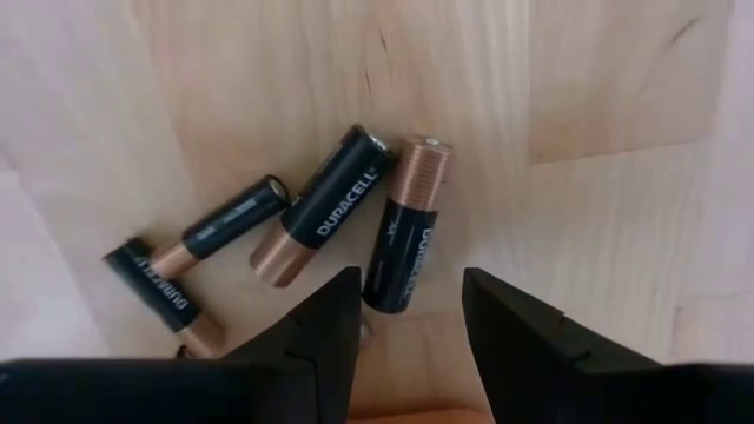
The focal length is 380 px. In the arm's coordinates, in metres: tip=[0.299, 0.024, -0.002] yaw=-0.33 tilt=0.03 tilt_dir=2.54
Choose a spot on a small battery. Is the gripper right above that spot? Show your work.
Small battery: at (409, 216)
Where the gripper would land: (416, 279)
Offset right in the image ~ -0.003 m
Offset up in the image ~ 0.023 m
Image right, in the arm's axes = (cos(yaw), sin(yaw)) = (cos(-0.33), sin(-0.33)) = (0.946, -0.324)
Image up, in the arm's axes = (-sin(yaw), cos(yaw)) = (0.324, 0.946)
Move = offset right * image right + offset up * image up = -0.003 * (0.946, -0.324) + 0.023 * (0.324, 0.946) = (0.005, 0.023) m
New position = tip + move = (0.299, 0.024) + (0.005, 0.023) = (0.304, 0.047) m
Distance to move = sqrt(0.005**2 + 0.023**2) = 0.024 m
Lined up (within 0.02 m)? 0.024 >= 0.02, so no
